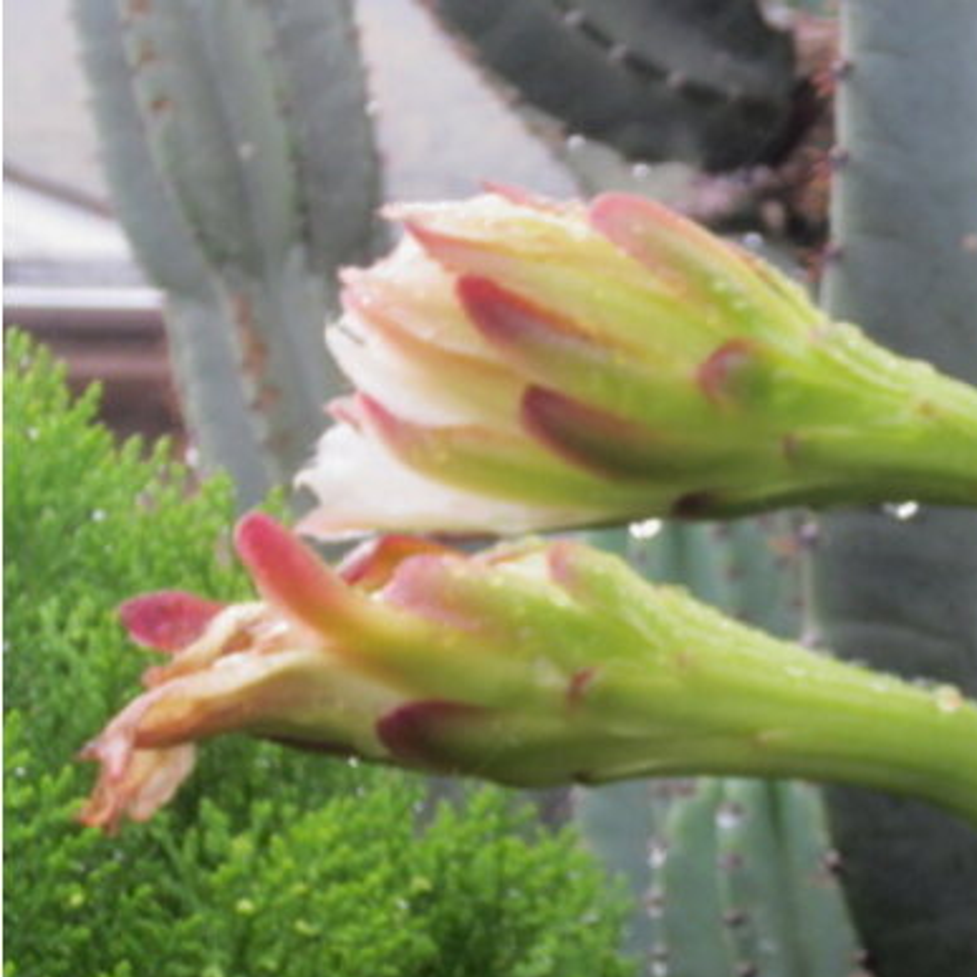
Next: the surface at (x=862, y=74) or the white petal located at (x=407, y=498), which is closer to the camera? the white petal located at (x=407, y=498)
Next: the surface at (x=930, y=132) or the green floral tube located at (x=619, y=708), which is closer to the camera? the green floral tube located at (x=619, y=708)
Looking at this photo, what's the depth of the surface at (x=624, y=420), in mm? about 560 millimeters
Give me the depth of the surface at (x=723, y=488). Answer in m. about 0.576 meters
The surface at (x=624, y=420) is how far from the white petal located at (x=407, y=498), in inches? about 1.2 inches
